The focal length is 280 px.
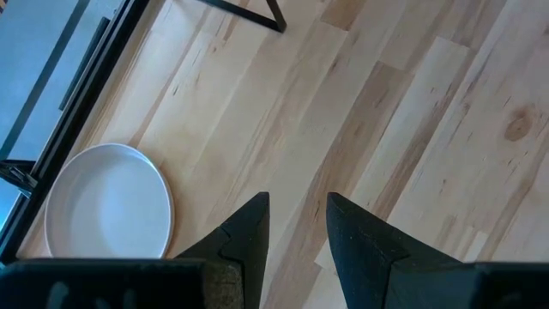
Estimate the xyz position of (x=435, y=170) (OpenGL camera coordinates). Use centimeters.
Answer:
(16.4, -1.4, -28.5)

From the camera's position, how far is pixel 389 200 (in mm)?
291

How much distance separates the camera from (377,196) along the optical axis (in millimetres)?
294

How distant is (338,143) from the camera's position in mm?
309

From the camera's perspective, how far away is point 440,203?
28.0 centimetres

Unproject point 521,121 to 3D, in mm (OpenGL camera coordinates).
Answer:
(243, 35, -272)

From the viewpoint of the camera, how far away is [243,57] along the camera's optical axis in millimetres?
346

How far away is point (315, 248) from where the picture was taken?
302 millimetres

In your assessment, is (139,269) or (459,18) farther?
(459,18)

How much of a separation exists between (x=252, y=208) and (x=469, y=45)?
322mm

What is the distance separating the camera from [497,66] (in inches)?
11.12

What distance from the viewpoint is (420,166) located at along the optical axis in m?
0.29

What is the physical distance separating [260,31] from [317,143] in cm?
15.9

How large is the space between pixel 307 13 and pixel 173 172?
255mm

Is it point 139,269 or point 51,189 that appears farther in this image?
point 51,189

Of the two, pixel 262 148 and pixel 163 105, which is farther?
pixel 163 105

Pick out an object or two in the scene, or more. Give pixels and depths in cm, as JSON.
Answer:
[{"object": "lone white plate", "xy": [107, 202], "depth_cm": 36.6}]

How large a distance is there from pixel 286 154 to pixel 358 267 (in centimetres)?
24.7
